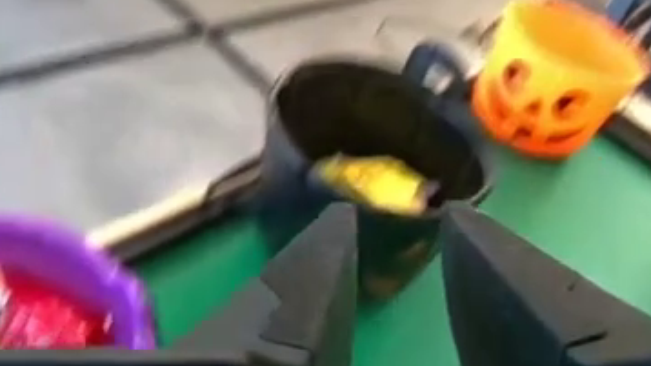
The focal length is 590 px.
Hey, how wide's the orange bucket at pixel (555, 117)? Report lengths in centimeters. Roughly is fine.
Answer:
15 cm
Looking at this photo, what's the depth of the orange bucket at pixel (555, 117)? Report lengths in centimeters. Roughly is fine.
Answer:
65 cm
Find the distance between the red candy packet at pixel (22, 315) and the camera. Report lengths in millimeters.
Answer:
287 mm
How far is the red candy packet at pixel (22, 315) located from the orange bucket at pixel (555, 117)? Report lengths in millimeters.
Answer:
542 mm
